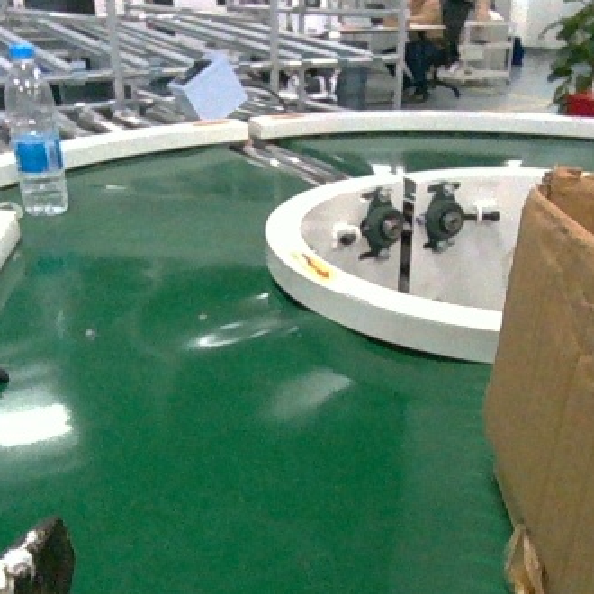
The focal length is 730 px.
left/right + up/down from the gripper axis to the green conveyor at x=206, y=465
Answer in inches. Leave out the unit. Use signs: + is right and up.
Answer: [-3.3, -9.6]
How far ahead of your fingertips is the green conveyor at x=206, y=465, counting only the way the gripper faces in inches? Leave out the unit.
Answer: 13.1
